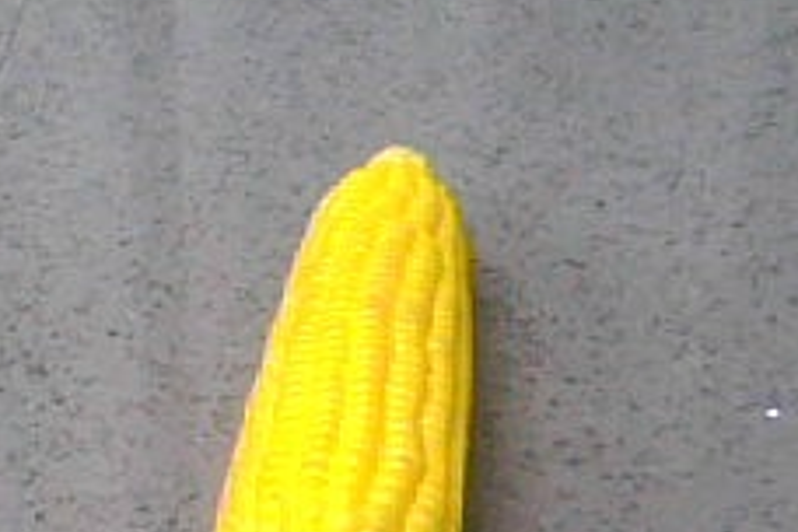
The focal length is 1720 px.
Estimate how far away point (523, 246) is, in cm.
49.0
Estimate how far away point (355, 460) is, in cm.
34.9
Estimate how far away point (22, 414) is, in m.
0.438
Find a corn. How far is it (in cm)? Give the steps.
Location: (341, 509)
Edges: (257, 388), (467, 440)
Span in the image = √((467 - 257)² + (440 - 388)²) = 216 px
Actual span ≈ 4.7 cm
Distance from the camera = focal length × actual span / span in the image = 1720 × 4.7 / 216 = 37.4 cm
